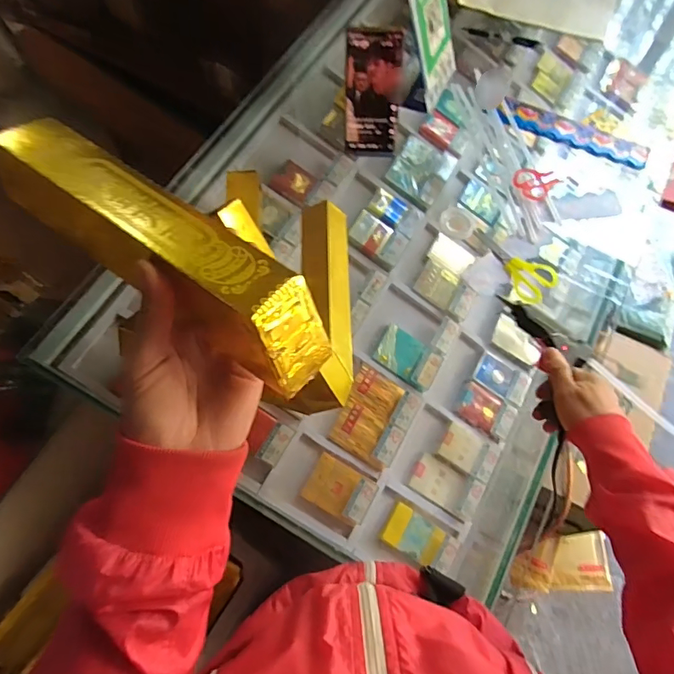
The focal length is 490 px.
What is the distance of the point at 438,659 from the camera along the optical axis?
0.259 metres

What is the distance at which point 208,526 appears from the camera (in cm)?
27.8

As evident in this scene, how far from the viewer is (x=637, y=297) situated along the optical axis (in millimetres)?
855

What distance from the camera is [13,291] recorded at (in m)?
0.607

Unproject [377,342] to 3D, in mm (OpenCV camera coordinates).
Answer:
(61, 7, 733)

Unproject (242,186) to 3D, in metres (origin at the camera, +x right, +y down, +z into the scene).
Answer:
(-0.125, -0.200, 0.646)

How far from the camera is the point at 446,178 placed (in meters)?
0.830

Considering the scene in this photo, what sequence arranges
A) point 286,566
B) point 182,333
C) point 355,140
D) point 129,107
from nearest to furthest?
1. point 182,333
2. point 355,140
3. point 286,566
4. point 129,107

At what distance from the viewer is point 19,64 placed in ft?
5.989

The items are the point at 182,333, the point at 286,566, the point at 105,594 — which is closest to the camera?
the point at 105,594

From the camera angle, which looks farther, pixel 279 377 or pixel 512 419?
pixel 512 419

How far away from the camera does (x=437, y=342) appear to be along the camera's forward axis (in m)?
0.744

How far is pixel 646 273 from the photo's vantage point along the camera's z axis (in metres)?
0.874

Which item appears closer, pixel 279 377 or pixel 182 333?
pixel 279 377

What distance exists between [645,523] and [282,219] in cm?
57.8

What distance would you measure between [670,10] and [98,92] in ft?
5.423

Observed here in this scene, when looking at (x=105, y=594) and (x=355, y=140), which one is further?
(x=355, y=140)

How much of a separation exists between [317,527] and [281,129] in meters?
0.599

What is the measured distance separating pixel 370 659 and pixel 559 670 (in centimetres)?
118.8

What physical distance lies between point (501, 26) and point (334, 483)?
0.886 metres

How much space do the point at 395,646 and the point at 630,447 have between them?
274 millimetres

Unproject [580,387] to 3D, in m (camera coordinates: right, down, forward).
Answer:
(0.235, 0.049, 0.471)

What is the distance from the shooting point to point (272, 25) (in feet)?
3.474
